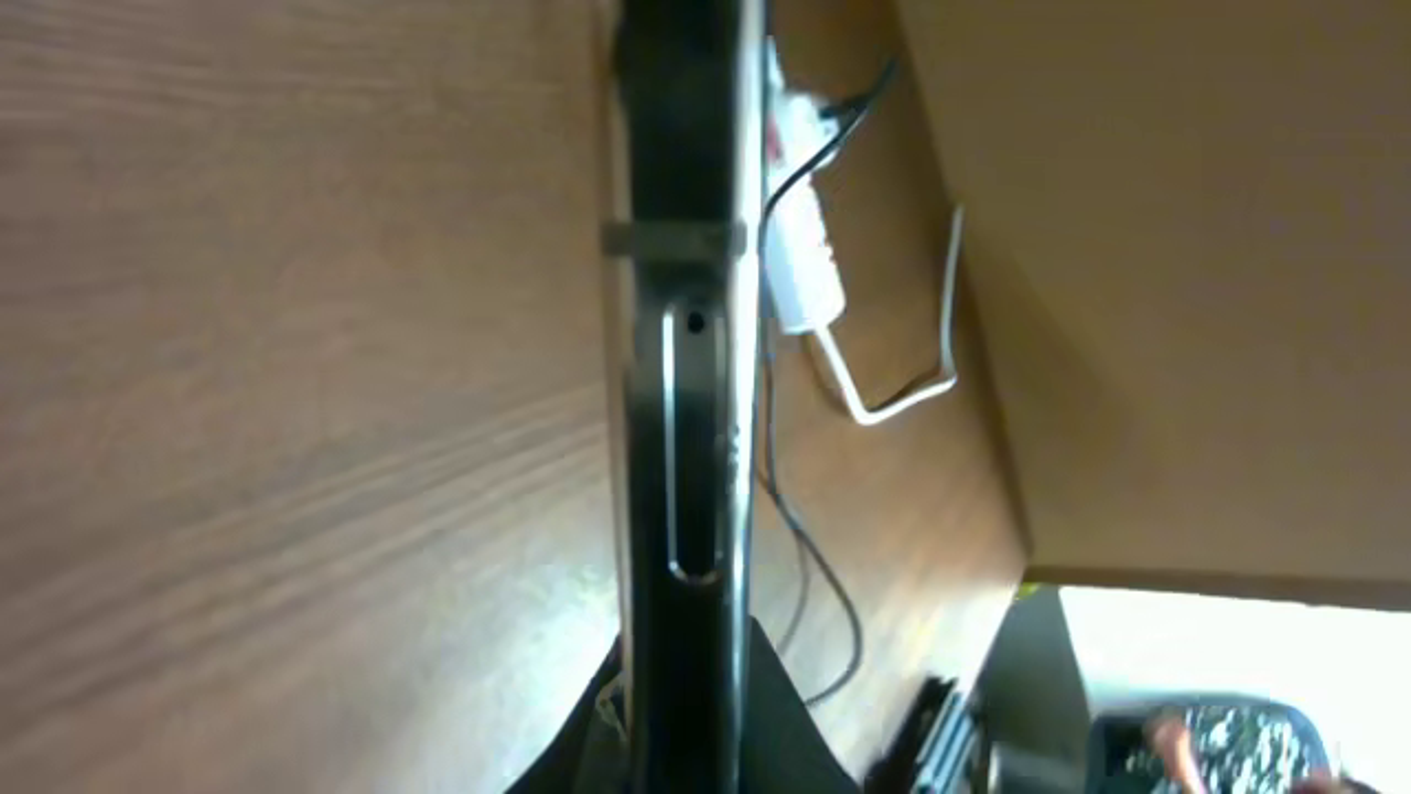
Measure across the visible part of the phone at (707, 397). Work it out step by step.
Real size ≈ 1.0 cm
Edge pixels: (627, 397), (755, 397)
Size in the image = 755 - 627 = 128 px
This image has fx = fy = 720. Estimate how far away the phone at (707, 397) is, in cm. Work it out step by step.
Distance = focal length * real size / size in the image = 720 * 1.0 / 128 = 5.6 cm
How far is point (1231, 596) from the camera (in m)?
0.748
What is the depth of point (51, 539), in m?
0.198
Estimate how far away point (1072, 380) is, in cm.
78.4
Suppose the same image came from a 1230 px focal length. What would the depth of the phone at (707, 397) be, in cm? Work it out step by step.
Distance = focal length * real size / size in the image = 1230 * 1.0 / 128 = 9.6 cm
